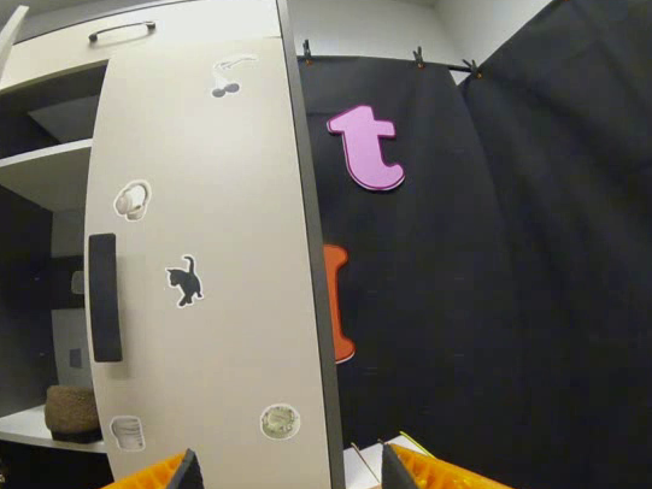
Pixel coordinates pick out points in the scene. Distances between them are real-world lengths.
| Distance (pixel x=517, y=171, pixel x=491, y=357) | 556 mm. |
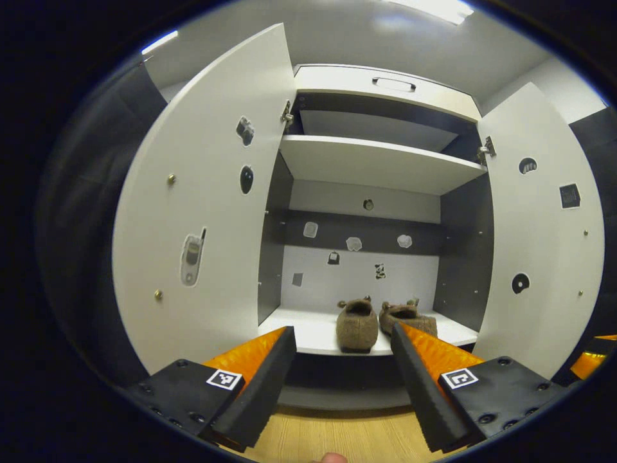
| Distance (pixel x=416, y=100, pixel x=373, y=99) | 102 mm. |
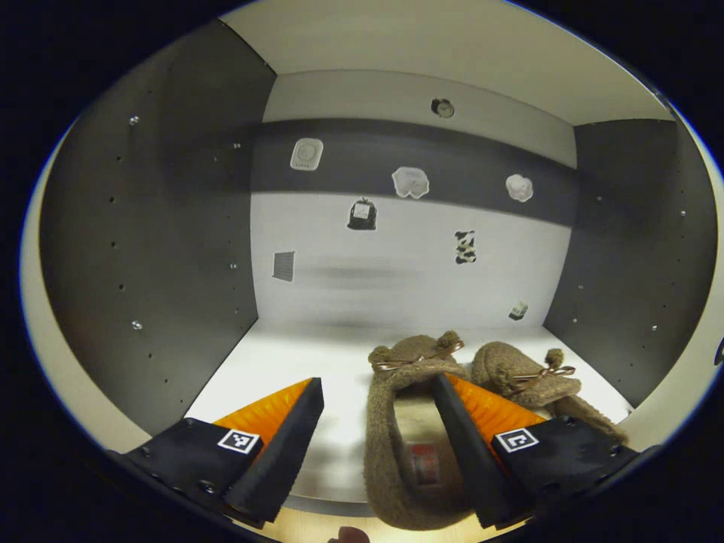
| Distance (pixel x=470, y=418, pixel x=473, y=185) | 300 mm. |
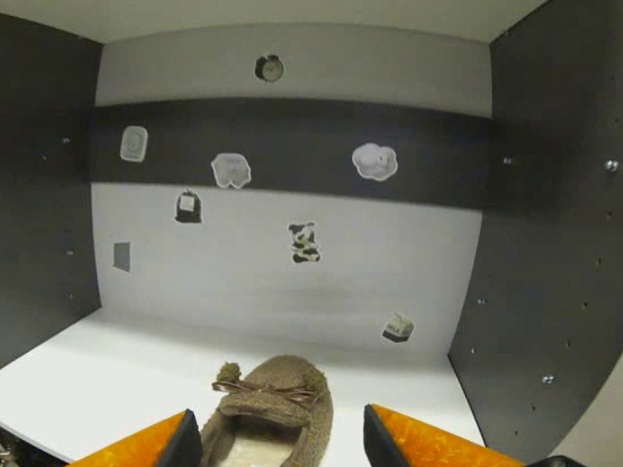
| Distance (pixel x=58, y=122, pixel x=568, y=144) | 509 mm. |
